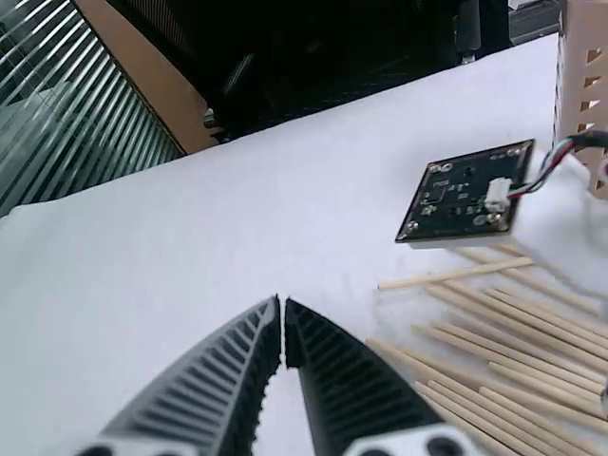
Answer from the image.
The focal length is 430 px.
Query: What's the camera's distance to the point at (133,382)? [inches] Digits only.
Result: 12.9
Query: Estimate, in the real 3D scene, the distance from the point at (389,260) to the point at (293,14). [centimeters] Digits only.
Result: 48.3
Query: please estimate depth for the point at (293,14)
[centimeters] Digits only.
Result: 64.8
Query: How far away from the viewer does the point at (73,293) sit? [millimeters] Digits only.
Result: 430
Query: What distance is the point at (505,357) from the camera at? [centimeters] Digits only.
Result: 24.0
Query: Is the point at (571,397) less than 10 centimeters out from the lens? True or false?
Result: False.
